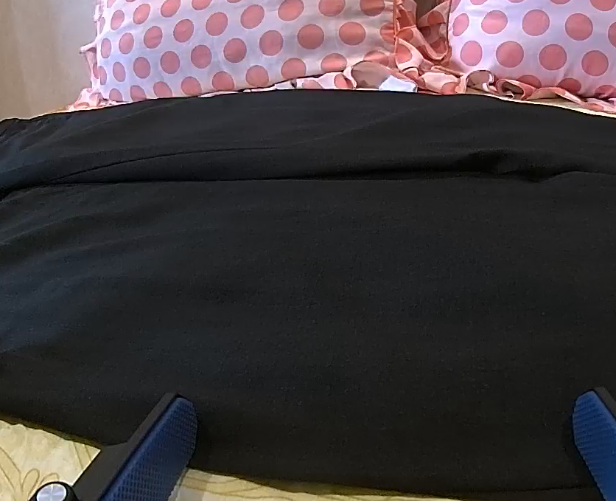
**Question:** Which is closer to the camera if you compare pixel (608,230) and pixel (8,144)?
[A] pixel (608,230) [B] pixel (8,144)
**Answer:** A

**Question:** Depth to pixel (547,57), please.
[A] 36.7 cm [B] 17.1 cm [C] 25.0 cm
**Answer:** A

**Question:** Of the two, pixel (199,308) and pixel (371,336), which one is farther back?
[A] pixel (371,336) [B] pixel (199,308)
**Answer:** B

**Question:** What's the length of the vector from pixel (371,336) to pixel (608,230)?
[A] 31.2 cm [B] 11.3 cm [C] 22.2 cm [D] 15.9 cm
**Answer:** B

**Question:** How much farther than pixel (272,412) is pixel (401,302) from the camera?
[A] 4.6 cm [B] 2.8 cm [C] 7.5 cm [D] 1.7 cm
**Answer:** B

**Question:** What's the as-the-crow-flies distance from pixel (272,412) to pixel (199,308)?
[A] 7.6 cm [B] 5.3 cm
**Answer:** B

